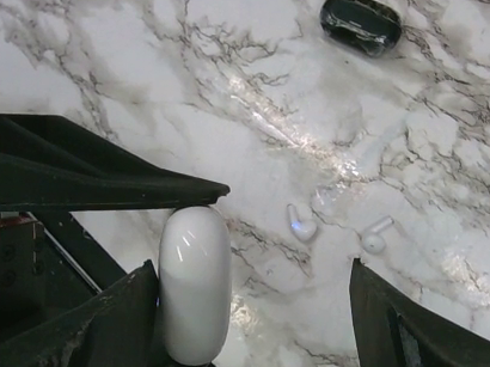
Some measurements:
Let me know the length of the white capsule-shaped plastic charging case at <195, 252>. ~5.3 centimetres
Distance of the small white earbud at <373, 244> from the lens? ~36.8 centimetres
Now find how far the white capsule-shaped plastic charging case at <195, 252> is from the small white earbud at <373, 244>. ~24.8 centimetres
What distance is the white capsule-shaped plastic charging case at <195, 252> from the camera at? ~14.3 centimetres
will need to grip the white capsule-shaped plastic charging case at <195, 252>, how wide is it ~2.2 centimetres
